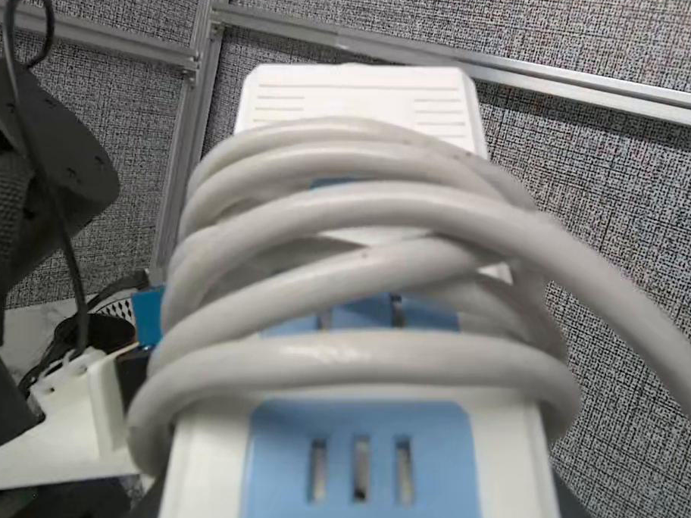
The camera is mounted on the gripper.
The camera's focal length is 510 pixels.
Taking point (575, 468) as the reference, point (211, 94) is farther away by 0.34 metres.
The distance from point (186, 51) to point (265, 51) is 0.14 metres.
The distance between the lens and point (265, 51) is 0.85 metres.
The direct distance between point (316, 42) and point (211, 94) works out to 0.28 metres.
